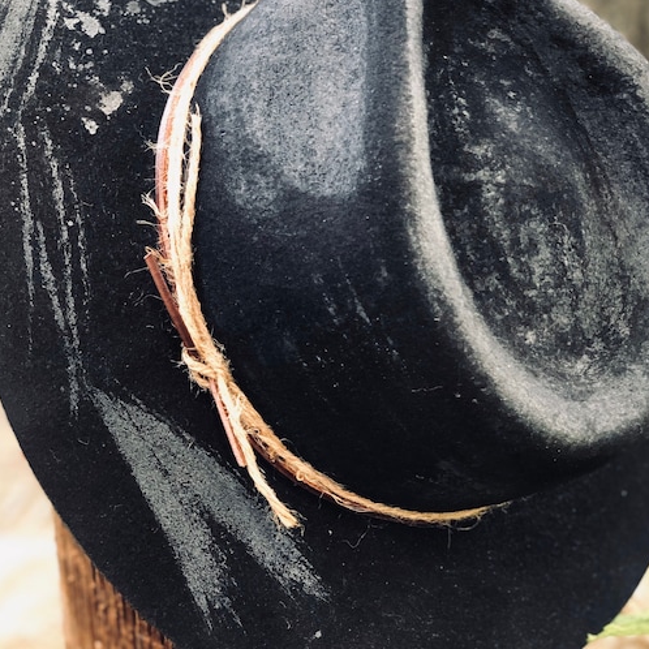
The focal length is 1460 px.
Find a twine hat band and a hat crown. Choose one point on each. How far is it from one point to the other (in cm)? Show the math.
Twine hat band: pixel (197, 327), depth ≈ 44.1 cm
Hat crown: pixel (446, 219), depth ≈ 43.7 cm
Offset in the image plane ≈ 8.2 cm
Depth offset = 44.1 − 43.7 = 0.4 cm
Total distance = √(offset in the image plane² + depth offset²) = √(8.2² + 0.4²) = 8.2 cm
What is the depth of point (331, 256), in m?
0.416
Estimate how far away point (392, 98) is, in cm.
40.6
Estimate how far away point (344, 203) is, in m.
0.412
